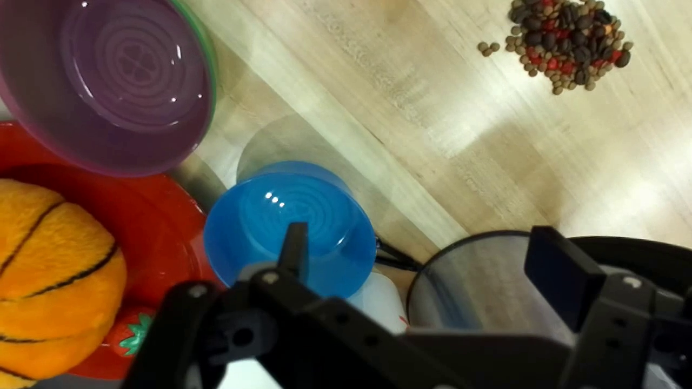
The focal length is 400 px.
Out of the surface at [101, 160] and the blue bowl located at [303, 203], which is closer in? surface at [101, 160]
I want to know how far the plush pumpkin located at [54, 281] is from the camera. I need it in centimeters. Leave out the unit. 25
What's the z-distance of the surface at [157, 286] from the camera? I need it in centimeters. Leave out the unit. 36
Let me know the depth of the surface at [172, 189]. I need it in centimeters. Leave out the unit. 28
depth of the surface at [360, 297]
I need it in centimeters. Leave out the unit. 31
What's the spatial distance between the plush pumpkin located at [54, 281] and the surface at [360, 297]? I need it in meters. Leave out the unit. 0.21
